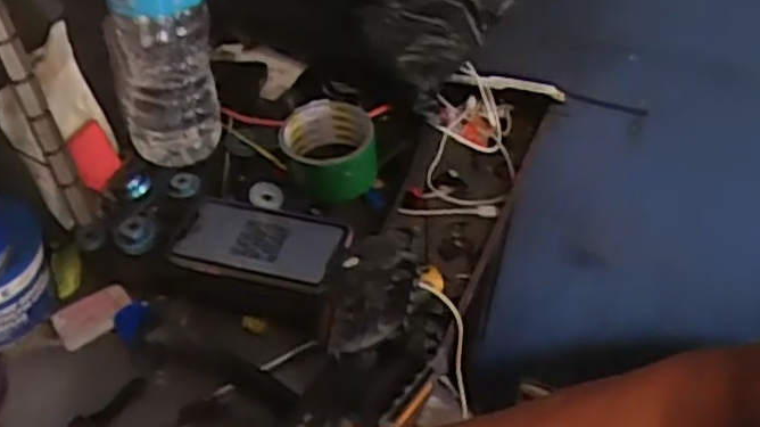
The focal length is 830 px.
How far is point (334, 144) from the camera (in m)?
0.733
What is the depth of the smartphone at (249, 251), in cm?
71.7
